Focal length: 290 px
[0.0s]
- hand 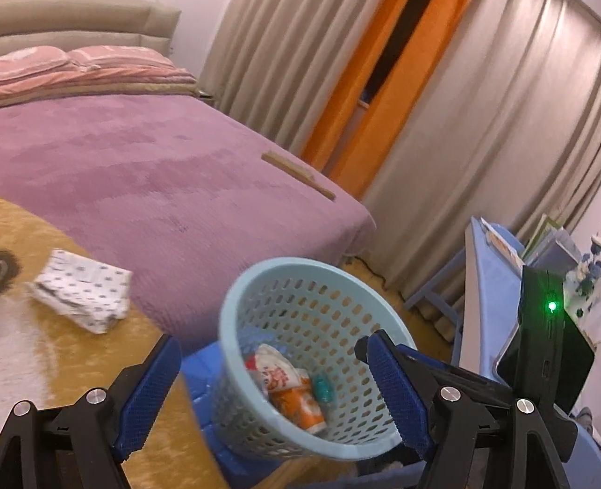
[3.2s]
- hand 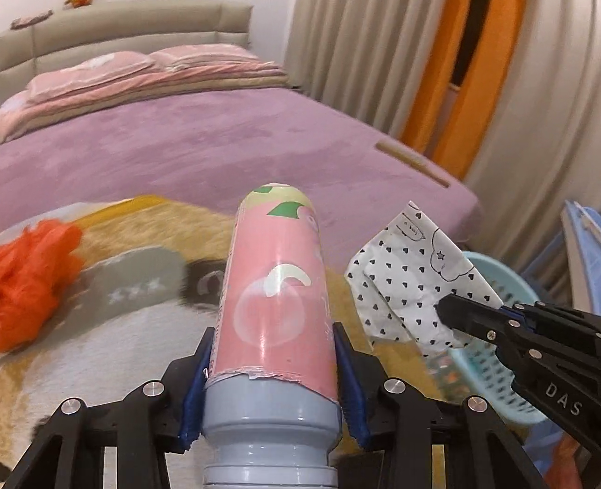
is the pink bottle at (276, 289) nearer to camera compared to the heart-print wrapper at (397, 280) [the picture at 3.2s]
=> Yep.
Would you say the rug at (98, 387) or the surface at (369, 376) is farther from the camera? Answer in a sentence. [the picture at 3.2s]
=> The farther one is the rug at (98, 387).
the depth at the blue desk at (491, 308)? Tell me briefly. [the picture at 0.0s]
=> 0.528 meters or so.
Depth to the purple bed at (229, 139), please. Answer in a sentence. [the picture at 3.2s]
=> I'd say 0.883 meters.
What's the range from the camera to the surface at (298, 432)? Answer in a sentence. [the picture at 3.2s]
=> It's about 0.068 meters away.
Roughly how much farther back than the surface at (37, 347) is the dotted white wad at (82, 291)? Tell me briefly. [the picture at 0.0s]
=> Roughly 0.045 meters.
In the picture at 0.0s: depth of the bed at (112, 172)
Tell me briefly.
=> 0.632 meters or so.
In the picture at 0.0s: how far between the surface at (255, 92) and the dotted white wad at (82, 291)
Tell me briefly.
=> About 2.165 meters, straight-line.
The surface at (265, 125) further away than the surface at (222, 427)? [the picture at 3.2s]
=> Yep.
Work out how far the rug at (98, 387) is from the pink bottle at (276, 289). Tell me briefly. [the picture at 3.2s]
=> ~0.147 meters
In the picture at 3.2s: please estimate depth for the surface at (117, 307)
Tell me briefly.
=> About 0.181 meters from the camera.
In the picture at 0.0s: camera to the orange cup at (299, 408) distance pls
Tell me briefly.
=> Roughly 0.393 meters.
